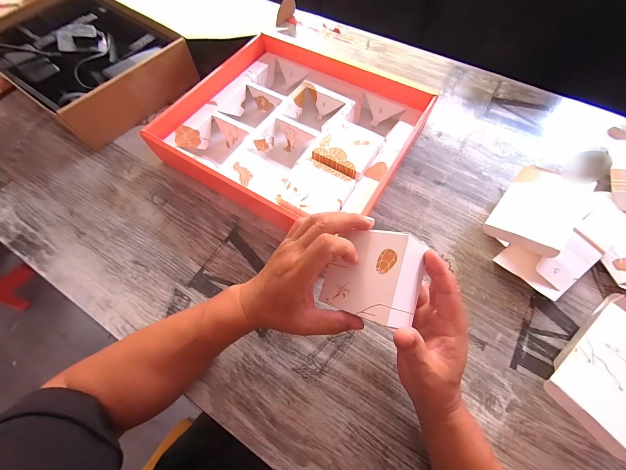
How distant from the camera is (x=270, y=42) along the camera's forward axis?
21.90 inches

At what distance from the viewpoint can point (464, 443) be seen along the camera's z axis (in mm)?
249

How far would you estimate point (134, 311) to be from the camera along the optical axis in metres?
0.37

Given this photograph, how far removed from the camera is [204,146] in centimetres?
47.6

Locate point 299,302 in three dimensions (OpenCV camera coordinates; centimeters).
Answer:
(-1.3, 6.7, 26.2)

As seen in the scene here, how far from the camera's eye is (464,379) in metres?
0.33

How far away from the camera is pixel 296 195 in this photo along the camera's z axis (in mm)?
385

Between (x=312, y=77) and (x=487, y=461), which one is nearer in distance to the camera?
(x=487, y=461)

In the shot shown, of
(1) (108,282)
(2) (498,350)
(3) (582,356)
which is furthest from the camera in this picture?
(1) (108,282)

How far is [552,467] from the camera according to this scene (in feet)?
0.97

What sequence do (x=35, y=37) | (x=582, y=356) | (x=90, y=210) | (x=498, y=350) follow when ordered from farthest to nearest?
1. (x=35, y=37)
2. (x=90, y=210)
3. (x=498, y=350)
4. (x=582, y=356)

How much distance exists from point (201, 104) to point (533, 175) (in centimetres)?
55.8

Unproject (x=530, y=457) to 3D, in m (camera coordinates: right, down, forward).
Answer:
(0.246, 0.251, 0.301)

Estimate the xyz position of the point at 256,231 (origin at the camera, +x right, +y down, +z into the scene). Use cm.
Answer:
(-8.8, -0.6, 42.0)

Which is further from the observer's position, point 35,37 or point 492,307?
point 35,37

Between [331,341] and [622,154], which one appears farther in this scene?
[622,154]

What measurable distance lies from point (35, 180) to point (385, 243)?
61.6 cm

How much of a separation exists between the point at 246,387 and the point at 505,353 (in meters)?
0.33

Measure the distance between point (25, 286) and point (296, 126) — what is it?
4.373 ft

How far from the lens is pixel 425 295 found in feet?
1.00

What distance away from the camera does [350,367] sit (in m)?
0.34

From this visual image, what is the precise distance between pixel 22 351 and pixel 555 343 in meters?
1.76

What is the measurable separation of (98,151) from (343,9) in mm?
1936
